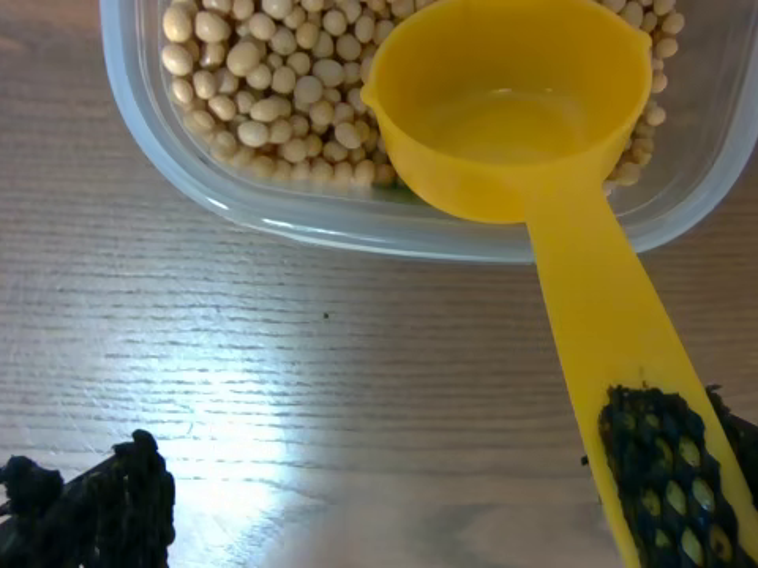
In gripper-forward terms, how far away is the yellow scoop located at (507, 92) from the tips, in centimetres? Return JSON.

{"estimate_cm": 7.4}

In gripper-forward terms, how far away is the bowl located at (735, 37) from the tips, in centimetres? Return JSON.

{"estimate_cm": 7.7}

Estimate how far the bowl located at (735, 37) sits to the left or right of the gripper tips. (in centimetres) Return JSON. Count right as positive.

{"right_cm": 8.7}

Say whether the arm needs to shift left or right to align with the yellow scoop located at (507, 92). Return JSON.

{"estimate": "right"}

